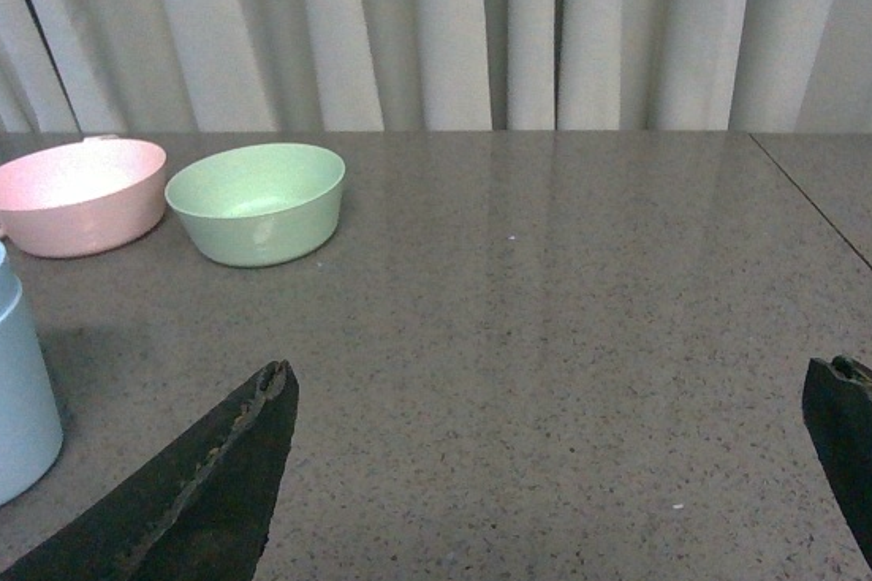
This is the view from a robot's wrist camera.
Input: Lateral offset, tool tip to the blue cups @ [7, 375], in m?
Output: 0.195 m to the left, approximately.
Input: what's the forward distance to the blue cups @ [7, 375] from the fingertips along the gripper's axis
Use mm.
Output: Around 108 mm forward.
